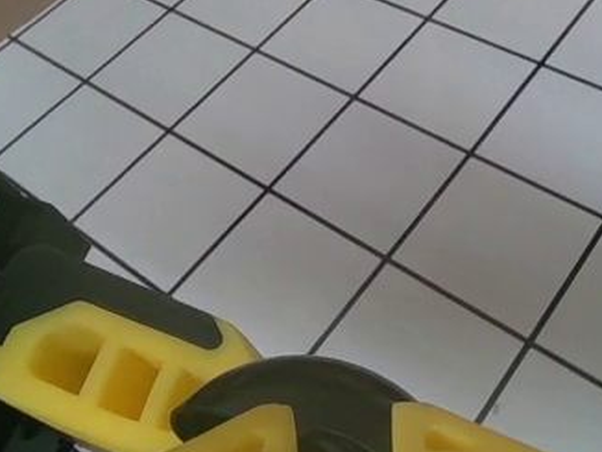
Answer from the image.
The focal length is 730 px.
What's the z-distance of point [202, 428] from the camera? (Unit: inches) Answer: Seen from the camera, point [202, 428] lies at a depth of 4.2 in.
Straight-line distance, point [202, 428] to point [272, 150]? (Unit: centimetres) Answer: The estimated distance from point [272, 150] to point [202, 428] is 42.6 cm.
